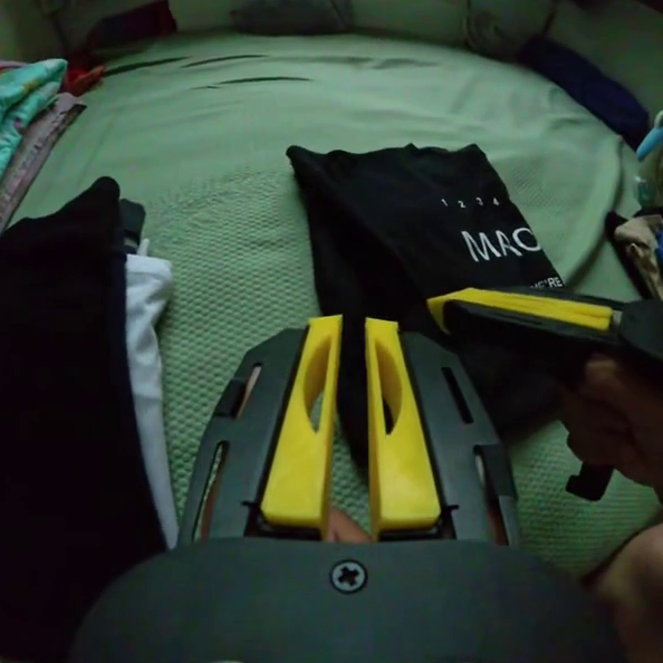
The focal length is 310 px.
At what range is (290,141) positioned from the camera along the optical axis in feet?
1.31

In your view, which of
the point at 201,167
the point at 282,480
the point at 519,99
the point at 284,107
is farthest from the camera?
the point at 519,99

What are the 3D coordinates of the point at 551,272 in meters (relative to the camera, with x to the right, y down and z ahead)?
(0.253, -0.070, 0.302)

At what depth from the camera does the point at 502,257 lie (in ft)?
1.03

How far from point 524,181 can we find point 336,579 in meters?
0.56

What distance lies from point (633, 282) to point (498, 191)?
0.26 meters

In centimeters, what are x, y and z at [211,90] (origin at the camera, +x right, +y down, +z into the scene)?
(-24.9, -48.0, 49.7)

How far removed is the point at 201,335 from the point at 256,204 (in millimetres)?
164

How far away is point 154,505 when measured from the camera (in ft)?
0.60

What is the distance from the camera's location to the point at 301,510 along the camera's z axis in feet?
0.20

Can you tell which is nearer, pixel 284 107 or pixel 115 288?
pixel 115 288

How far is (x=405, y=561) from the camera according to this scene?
0.05 metres

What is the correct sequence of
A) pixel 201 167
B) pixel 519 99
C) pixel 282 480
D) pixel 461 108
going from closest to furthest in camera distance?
pixel 282 480, pixel 201 167, pixel 461 108, pixel 519 99

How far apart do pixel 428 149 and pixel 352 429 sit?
0.40 m

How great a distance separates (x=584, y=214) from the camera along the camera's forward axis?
0.39 metres

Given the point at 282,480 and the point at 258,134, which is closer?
the point at 282,480

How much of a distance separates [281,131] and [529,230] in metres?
0.38

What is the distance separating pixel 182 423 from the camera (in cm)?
21.9

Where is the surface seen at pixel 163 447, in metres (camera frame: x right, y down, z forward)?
(-0.125, 0.083, 0.202)

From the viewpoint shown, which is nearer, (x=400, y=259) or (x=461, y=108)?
(x=400, y=259)

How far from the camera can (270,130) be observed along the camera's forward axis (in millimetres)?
413

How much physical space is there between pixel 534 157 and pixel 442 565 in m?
0.66

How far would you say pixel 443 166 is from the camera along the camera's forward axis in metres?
0.38
